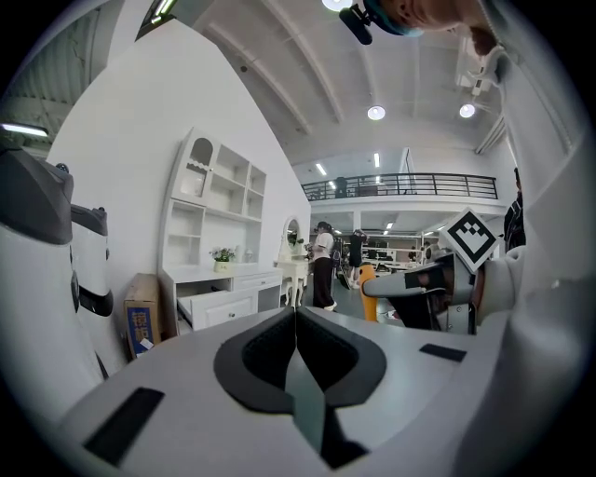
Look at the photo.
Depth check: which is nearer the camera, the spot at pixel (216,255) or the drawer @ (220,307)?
drawer @ (220,307)
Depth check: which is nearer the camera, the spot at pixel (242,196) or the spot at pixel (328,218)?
spot at pixel (242,196)
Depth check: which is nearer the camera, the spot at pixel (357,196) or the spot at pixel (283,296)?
spot at pixel (283,296)
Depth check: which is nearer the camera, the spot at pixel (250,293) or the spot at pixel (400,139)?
spot at pixel (250,293)
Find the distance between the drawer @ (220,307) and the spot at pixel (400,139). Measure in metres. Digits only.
6.91
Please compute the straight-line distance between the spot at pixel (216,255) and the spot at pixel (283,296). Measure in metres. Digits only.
1.77
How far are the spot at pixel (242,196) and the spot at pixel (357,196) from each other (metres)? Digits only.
4.48
